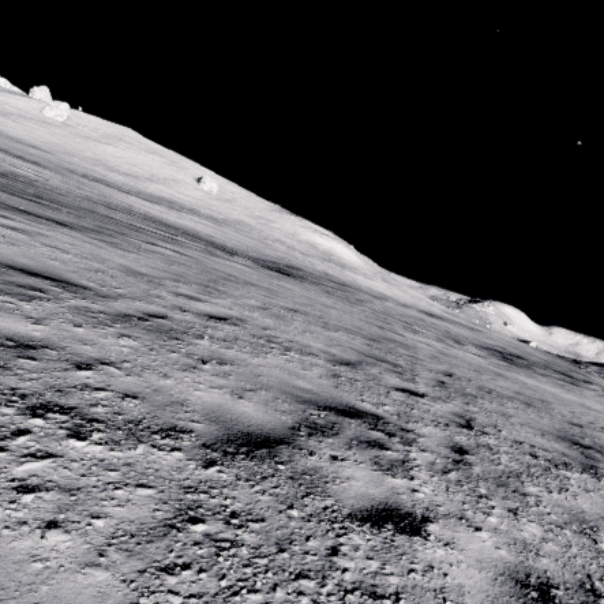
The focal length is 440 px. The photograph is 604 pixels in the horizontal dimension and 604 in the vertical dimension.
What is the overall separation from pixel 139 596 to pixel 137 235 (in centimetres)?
1413

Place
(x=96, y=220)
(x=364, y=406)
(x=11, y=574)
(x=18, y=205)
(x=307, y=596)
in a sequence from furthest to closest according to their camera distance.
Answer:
(x=96, y=220) → (x=18, y=205) → (x=364, y=406) → (x=307, y=596) → (x=11, y=574)

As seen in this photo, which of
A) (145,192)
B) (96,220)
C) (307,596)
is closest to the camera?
(307,596)

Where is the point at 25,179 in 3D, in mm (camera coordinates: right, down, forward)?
(-11445, -4976, 19674)

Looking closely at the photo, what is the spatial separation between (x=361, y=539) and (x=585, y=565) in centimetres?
207

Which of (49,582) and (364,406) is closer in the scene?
(49,582)

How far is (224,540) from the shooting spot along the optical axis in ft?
6.93

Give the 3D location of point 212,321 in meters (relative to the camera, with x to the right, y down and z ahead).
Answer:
(-1.33, 0.32, 6.69)

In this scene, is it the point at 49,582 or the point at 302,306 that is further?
the point at 302,306

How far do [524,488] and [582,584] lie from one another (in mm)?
1526

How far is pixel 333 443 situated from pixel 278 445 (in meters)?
0.62

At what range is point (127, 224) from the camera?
56.2ft

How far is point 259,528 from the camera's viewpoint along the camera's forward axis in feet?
7.52

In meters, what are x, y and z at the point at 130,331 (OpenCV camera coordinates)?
(-1.82, 0.35, 4.81)

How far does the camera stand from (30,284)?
524 cm

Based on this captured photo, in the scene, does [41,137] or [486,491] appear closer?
[486,491]

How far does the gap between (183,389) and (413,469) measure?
7.14 feet

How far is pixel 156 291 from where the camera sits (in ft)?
24.1

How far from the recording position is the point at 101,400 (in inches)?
123

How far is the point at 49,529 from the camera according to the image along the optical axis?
185cm

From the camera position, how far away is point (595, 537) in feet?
12.1

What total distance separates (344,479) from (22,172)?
25409mm

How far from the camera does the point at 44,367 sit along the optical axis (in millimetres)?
3313
